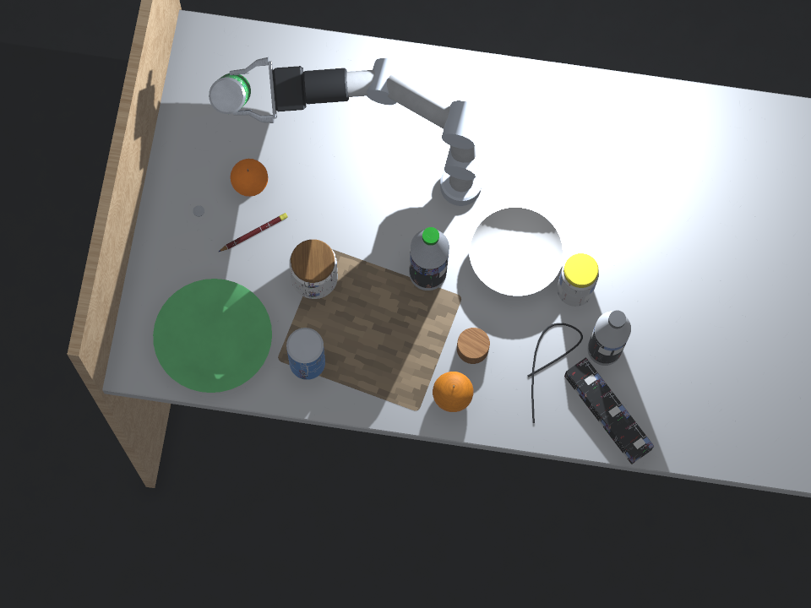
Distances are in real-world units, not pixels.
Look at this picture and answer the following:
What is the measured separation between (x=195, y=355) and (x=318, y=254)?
298 mm

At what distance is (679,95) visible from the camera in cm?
359.8

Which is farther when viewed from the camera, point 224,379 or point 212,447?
point 212,447

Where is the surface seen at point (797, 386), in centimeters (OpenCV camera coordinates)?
(72.3, 15.2, 342.9)

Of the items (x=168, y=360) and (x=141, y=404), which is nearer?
(x=168, y=360)

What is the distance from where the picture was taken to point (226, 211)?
3.515 meters

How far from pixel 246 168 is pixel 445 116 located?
1.431 feet

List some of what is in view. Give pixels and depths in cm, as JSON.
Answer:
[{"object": "bottle", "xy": [609, 338], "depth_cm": 329.3}, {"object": "jar", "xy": [578, 279], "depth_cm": 335.5}]

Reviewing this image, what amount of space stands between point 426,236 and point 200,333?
1.568ft

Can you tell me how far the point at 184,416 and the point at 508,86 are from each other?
1.185 m

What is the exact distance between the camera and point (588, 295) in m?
3.421

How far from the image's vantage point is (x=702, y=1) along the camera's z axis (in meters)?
4.595

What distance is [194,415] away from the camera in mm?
4268

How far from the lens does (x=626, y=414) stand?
3.371 metres

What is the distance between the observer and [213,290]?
345.6 centimetres

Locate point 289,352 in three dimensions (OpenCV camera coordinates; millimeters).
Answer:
(-207, 86, 3310)

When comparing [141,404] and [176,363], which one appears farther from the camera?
[141,404]

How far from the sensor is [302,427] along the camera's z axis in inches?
167.83
